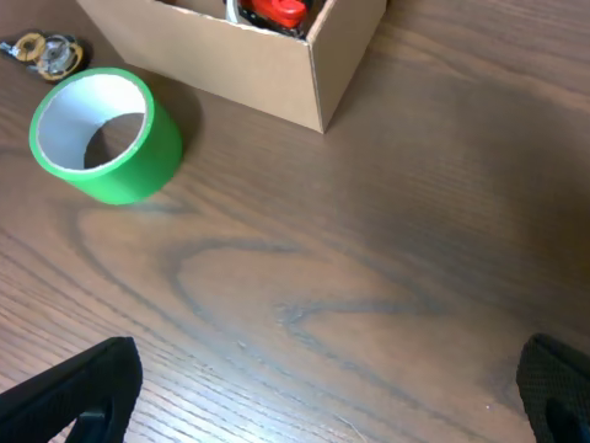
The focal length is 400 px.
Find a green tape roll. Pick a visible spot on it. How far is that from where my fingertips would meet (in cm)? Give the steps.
Where the fingertips would meet: pixel (326, 366), depth ~ 9.5 cm
Green tape roll: pixel (105, 92), depth ~ 30.3 cm
Ahead = object depth - fingertip depth = 30.3 - 9.5 = 20.8 cm
Right of the fingertips ~ -16.9 cm
Down from the fingertips ~ -13.2 cm
Total distance = sqrt(ahead**2 + right**2 + down**2) = sqrt(20.8**2 + (-16.9)**2 + (-13.2)**2) = 29.9 cm
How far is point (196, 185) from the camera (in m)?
0.307
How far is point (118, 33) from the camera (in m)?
0.302
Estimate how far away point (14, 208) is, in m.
0.311
